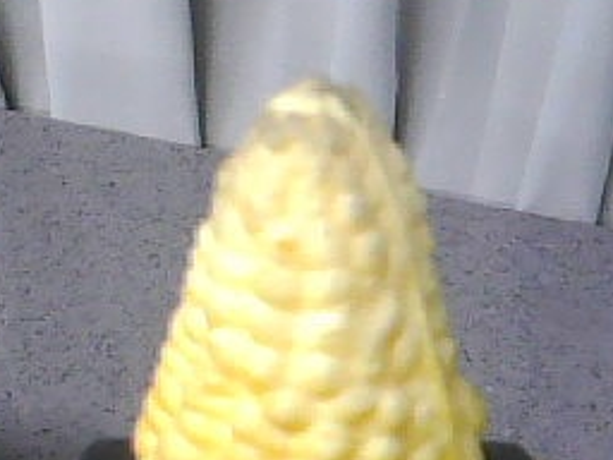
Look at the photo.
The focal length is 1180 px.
<question>Of the spot at [396, 353] and the spot at [116, 365], which lies nearer to the camera?</question>
<answer>The spot at [396, 353].</answer>
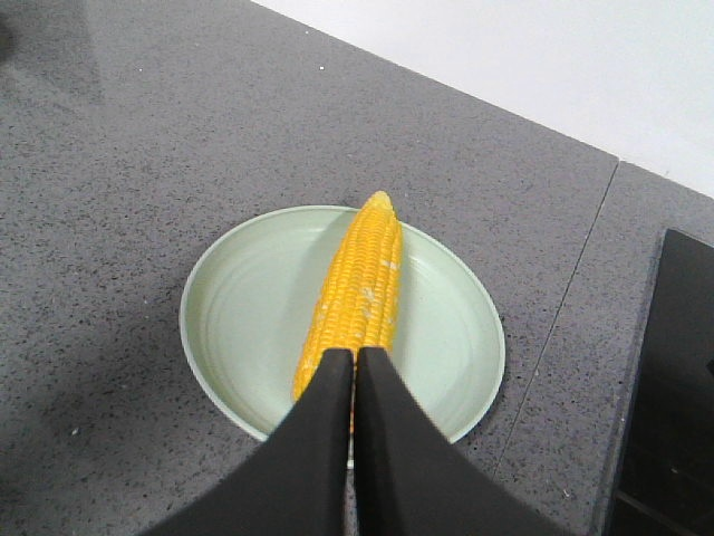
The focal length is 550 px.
<question>Of the spot at [260, 95] and the spot at [47, 243], which lies nearer to the camera?</question>
<answer>The spot at [47, 243].</answer>
